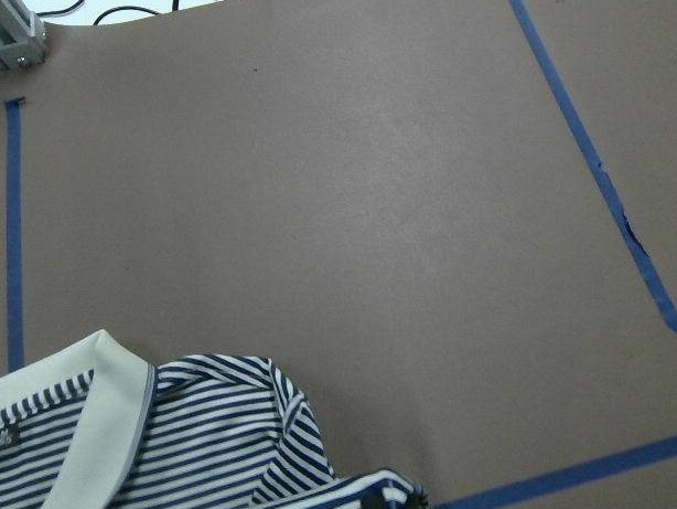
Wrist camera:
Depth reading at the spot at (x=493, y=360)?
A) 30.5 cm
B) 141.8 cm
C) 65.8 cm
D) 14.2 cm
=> A
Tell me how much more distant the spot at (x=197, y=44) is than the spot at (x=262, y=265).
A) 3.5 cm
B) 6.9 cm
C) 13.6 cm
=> B
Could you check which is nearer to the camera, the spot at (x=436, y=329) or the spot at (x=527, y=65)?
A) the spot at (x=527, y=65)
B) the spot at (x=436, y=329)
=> B
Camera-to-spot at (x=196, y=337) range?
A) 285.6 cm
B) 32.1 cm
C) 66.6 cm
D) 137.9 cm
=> B
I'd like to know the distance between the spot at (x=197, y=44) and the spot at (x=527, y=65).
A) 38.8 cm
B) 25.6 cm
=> B
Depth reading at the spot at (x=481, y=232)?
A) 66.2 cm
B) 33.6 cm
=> B
